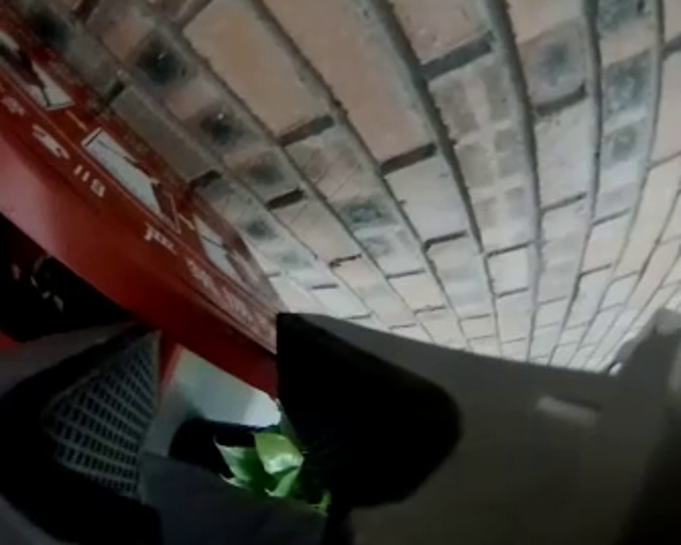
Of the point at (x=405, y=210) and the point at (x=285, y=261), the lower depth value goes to the point at (x=405, y=210).
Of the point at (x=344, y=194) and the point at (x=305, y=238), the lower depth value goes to the point at (x=344, y=194).
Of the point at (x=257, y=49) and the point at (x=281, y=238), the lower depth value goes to the point at (x=257, y=49).
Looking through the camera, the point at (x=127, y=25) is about thirteen centimetres away.
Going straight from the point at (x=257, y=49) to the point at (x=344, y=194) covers fifteen centimetres.
